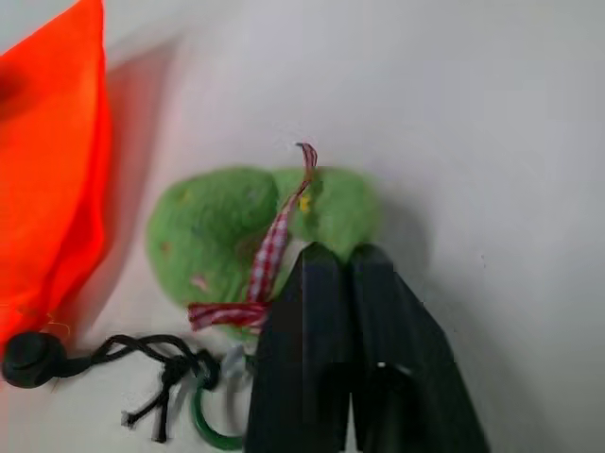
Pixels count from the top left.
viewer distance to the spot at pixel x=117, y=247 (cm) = 14
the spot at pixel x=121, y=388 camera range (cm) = 11
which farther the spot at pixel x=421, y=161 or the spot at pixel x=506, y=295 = spot at pixel x=421, y=161
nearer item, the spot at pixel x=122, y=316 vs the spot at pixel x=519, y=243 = spot at pixel x=519, y=243
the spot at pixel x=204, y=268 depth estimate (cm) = 10
